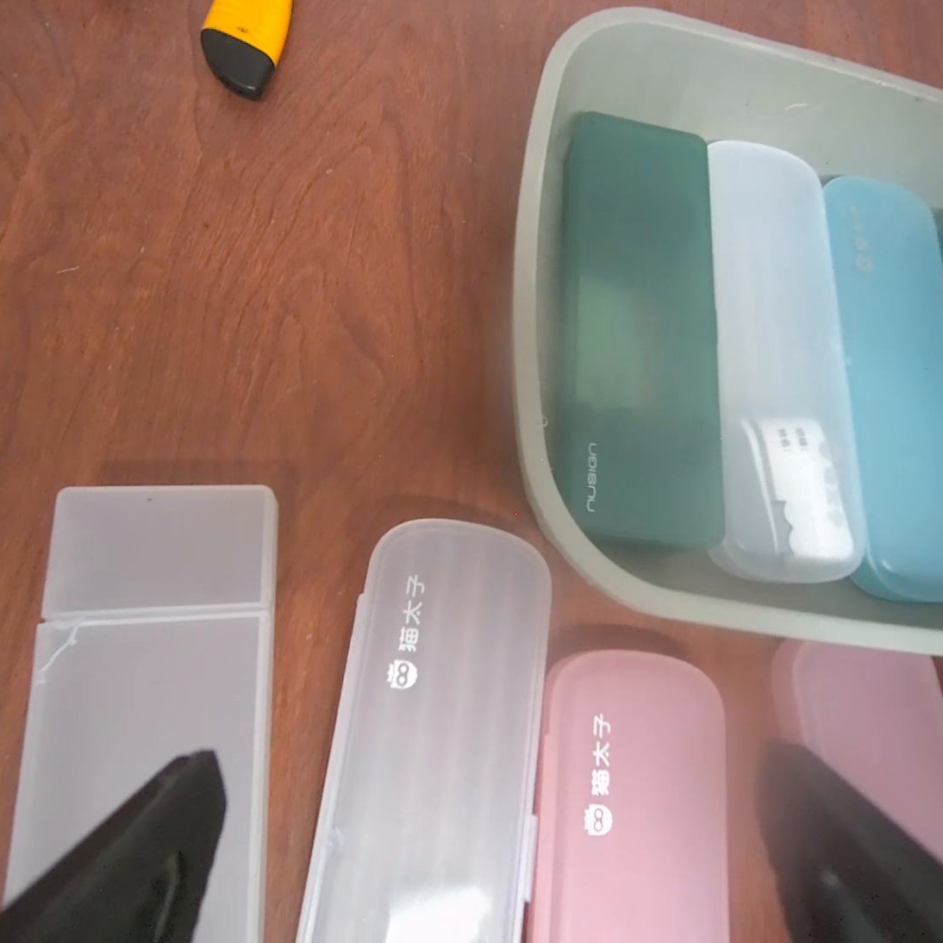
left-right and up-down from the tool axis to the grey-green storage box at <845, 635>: right: 12.3 centimeters; down: 6.3 centimeters
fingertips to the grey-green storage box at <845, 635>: 16.5 centimeters
